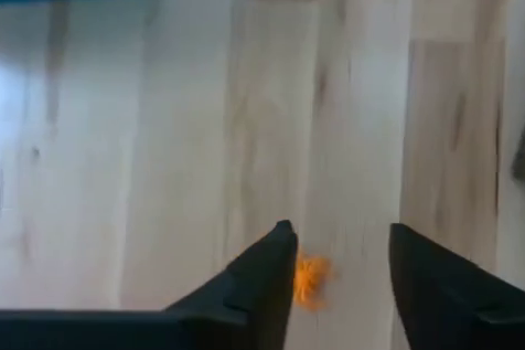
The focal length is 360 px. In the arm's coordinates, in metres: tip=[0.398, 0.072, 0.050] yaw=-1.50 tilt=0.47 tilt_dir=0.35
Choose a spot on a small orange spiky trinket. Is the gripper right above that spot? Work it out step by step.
Small orange spiky trinket: pixel (312, 265)
Going straight down, the gripper lands at: (352, 233)
Gap right in the picture ≈ -0.019 m
Gap up in the picture ≈ -0.015 m
Picture right, in the arm's axes = (cos(yaw), sin(yaw)) = (cos(-1.50), sin(-1.50)) = (0.071, -0.997)
Picture up, in the arm's axes = (-sin(yaw), cos(yaw)) = (0.997, 0.071)
Move = gap right × picture right + gap up × picture up = -0.019 × (0.071, -0.997) + (-0.015) × (0.997, 0.071) = (-0.016, 0.018) m
New position = tip + move = (0.398, 0.072) + (-0.016, 0.018) = (0.382, 0.090) m
Length of the move = √((-0.016)² + 0.018²) = 0.024 m
Lined up (within 0.02 m)? 0.024 ≥ 0.02, so no
